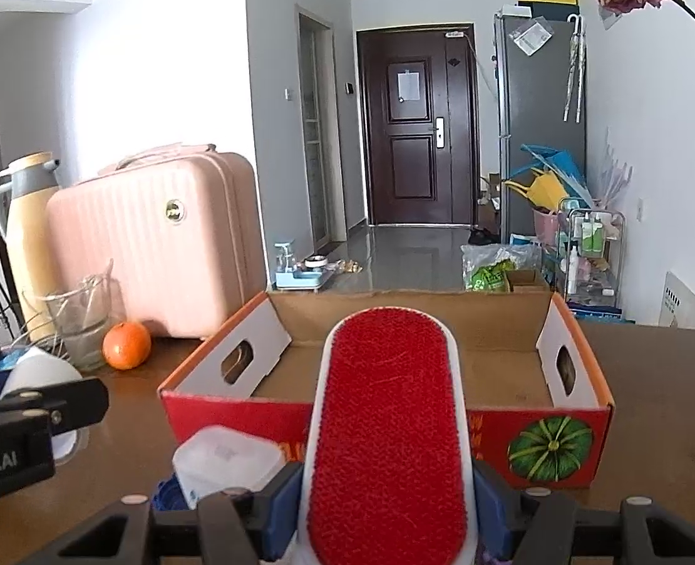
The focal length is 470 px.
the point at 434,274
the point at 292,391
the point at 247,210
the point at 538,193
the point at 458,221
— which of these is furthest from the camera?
the point at 458,221

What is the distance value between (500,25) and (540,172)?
1.016 m

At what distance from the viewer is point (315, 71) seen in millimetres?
3862

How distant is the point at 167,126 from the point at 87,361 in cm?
276.6

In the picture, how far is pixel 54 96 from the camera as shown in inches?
121.14

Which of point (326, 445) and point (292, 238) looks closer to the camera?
point (326, 445)

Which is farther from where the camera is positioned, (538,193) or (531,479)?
(538,193)

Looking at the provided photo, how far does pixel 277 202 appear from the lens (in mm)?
3164

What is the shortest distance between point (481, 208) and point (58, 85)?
402.3 centimetres

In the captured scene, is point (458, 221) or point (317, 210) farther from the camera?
point (458, 221)

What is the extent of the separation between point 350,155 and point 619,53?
306.1cm

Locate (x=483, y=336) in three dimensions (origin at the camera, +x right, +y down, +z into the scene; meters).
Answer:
(0.149, 0.057, 0.498)

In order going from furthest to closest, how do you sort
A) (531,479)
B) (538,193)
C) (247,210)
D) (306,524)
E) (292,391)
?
(538,193), (247,210), (292,391), (531,479), (306,524)

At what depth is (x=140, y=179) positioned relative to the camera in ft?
1.738

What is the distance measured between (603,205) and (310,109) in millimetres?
2527

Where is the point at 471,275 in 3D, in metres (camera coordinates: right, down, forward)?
(0.730, -0.049, 2.714)

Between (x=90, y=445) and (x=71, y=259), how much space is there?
1.060 ft

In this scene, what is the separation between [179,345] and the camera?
0.597 meters

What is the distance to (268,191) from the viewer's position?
3.012 meters

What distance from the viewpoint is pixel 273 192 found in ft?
10.127

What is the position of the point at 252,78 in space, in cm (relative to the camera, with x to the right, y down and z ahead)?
(-60.8, -129.4, 269.8)

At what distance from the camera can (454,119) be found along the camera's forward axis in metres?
4.455

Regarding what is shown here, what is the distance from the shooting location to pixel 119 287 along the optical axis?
23.34 inches
